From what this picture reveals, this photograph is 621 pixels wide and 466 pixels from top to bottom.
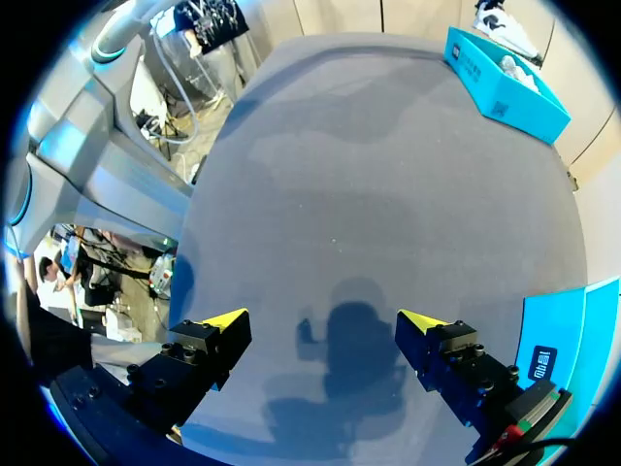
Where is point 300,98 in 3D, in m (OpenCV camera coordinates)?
(-0.055, -0.328, 0.395)

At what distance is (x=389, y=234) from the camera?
10.90 inches

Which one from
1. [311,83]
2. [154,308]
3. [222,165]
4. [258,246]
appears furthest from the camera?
[154,308]

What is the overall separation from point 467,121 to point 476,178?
0.16 metres

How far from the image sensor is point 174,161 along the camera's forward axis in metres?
1.61

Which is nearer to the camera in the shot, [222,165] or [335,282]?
[335,282]

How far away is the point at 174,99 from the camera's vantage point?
179.8 cm

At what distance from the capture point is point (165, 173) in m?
0.54

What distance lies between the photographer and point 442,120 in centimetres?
31.7

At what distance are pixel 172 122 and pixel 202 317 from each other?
309.9 centimetres

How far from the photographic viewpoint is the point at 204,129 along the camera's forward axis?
1644mm

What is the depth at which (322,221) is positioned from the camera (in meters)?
0.30

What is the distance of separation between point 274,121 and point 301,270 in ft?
1.06

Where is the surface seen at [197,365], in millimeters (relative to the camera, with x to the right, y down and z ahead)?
(-46, 46, 53)

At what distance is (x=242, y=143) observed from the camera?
38.1 cm

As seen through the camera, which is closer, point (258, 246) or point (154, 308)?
point (258, 246)

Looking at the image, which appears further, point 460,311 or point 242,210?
point 242,210

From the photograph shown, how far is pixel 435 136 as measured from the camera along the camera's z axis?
30.9 centimetres

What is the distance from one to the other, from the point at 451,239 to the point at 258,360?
33.9 cm

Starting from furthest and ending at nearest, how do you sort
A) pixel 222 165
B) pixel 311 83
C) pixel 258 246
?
pixel 311 83, pixel 222 165, pixel 258 246

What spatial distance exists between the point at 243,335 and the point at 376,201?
10.08 inches

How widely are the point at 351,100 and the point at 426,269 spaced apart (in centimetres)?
36.8

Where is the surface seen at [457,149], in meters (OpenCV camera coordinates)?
(0.250, -0.167, 0.295)
